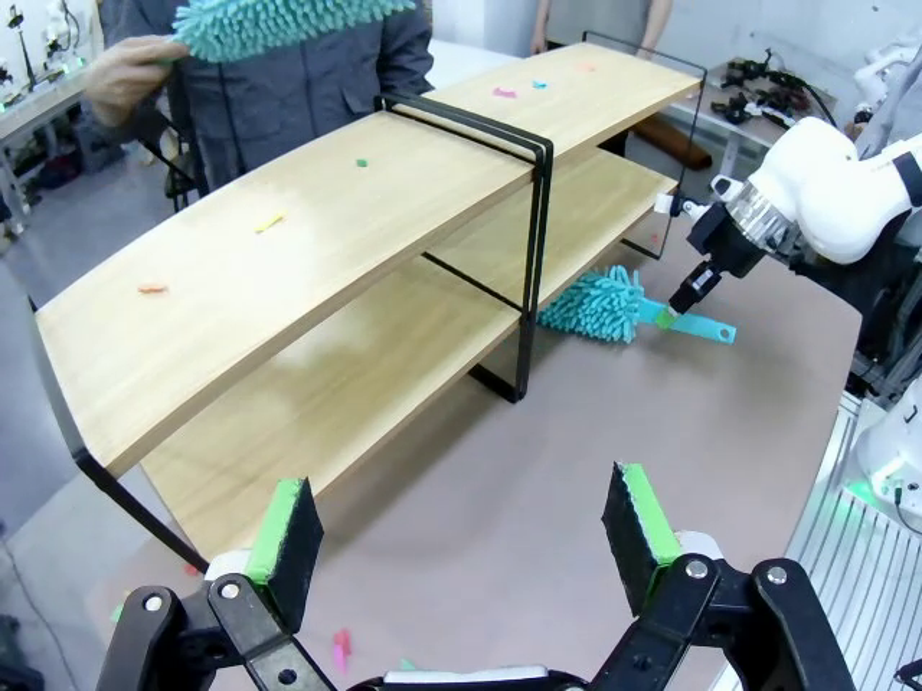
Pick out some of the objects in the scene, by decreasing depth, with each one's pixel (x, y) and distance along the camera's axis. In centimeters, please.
- wooden shelf: [330, 399], 48.8 cm
- wooden shelf: [141, 343], 29.4 cm

